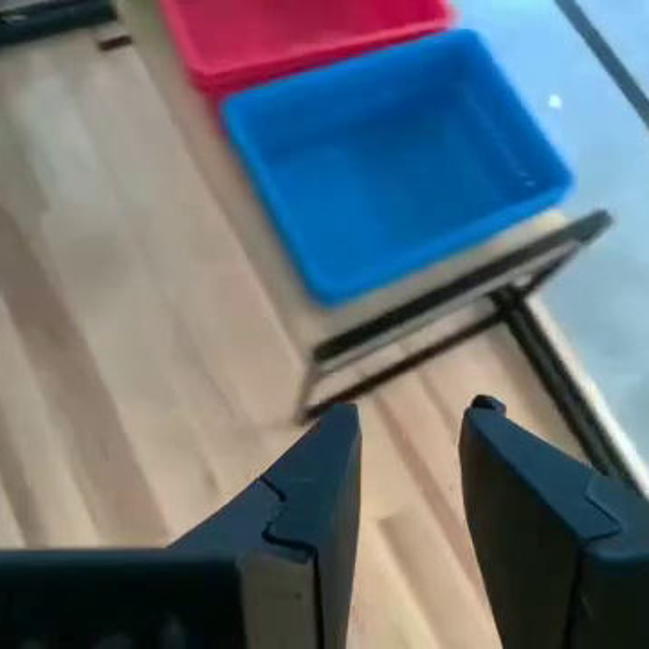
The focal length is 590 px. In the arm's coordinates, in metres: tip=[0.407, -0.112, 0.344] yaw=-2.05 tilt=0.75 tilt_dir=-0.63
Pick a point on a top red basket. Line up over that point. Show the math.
Top red basket: at (249, 42)
Where the gripper would land: (308, 526)
Error right in the image ≈ -0.062 m
Error up in the image ≈ 0.303 m
Image right, in the arm's axes = (cos(yaw), sin(yaw)) = (cos(-2.05), sin(-2.05)) = (-0.461, -0.887)
Image up, in the arm's axes = (-sin(yaw), cos(yaw)) = (0.887, -0.461)
Move = error right * image right + error up * image up = -0.062 * (-0.461, -0.887) + 0.303 * (0.887, -0.461) = (0.297, -0.085) m
Target = tip + move = (0.407, -0.112) + (0.297, -0.085) = (0.704, -0.197) m
Distance to move = sqrt(0.297^2 + (-0.085)^2) = 0.309 m
Lined up before moving (within 0.02 m)? 0.309 >= 0.02, so no
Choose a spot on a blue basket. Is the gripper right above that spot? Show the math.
Blue basket: at (402, 161)
Where the gripper would land: (308, 526)
Error right in the image ≈ 0.042 m
Error up in the image ≈ 0.212 m
Image right, in the arm's axes = (cos(yaw), sin(yaw)) = (cos(-2.05), sin(-2.05)) = (-0.461, -0.887)
Image up, in the arm's axes = (-sin(yaw), cos(yaw)) = (0.887, -0.461)
Move = error right * image right + error up * image up = 0.042 * (-0.461, -0.887) + 0.212 * (0.887, -0.461) = (0.169, -0.135) m
Target = tip + move = (0.407, -0.112) + (0.169, -0.135) = (0.576, -0.247) m
Distance to move = sqrt(0.169^2 + (-0.135)^2) = 0.216 m
Lined up (within 0.02 m)? 0.216 >= 0.02, so no
